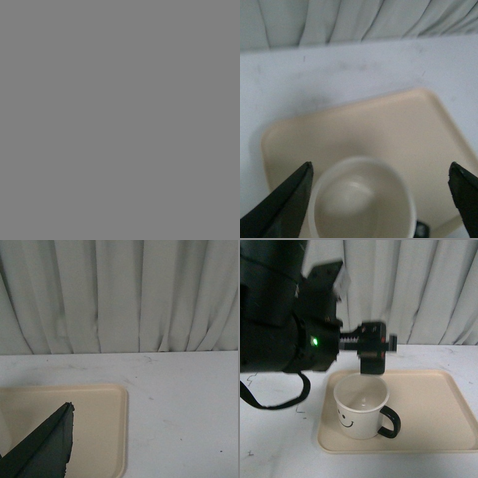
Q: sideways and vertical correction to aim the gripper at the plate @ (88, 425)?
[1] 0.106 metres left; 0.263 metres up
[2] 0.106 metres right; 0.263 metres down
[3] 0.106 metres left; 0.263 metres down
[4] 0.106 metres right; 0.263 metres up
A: 3
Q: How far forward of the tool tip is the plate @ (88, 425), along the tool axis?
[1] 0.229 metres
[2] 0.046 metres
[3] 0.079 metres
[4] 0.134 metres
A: 1
